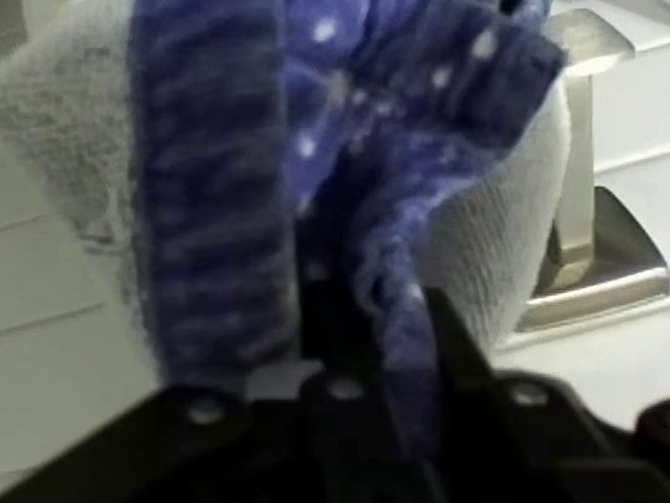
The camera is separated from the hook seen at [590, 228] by thirty-one centimetres.
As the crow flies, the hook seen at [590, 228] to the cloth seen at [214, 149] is twenty centimetres.
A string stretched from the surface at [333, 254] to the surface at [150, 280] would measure three centimetres.
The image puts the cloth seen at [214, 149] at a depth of fourteen centimetres.
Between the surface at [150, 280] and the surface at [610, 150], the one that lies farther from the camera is the surface at [610, 150].
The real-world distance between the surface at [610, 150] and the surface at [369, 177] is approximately twenty-five centimetres.
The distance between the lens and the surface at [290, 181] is fifteen centimetres.
